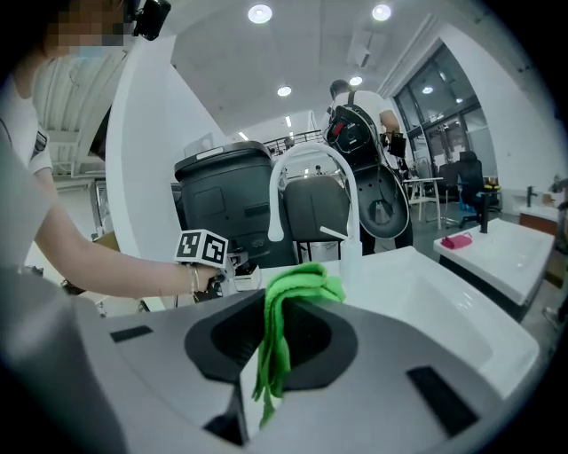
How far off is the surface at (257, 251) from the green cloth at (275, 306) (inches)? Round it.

about 22 inches

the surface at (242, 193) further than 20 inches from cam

yes

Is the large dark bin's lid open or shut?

Shut

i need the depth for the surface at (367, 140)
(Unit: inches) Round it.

about 25 inches

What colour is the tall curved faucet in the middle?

White

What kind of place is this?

It is a bright indoor workspace with white sinks, desks and large windows.

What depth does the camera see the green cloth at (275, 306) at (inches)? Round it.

about 3 inches

